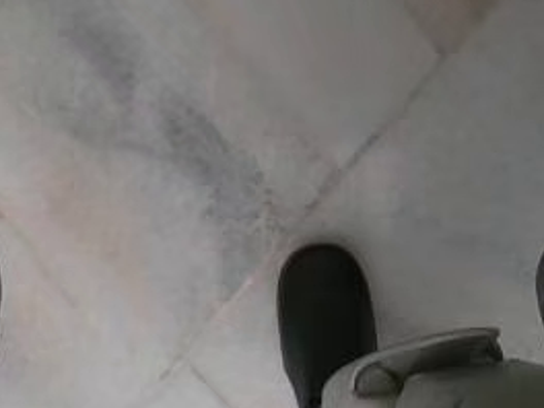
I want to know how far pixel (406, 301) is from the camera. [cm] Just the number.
62.4
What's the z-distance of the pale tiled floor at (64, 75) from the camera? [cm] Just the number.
61.2
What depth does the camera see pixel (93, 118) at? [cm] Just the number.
61.4
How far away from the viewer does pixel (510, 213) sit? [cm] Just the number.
62.2
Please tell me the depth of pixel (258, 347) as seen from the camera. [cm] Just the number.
62.2
